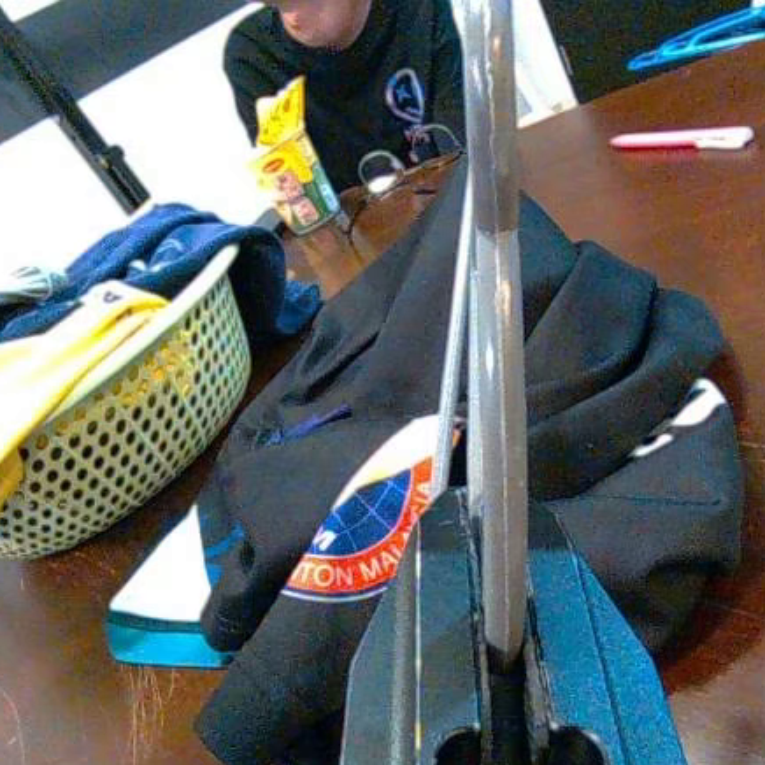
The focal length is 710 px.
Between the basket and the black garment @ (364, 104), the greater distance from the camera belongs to the black garment.
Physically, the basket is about 19.6 cm in length.
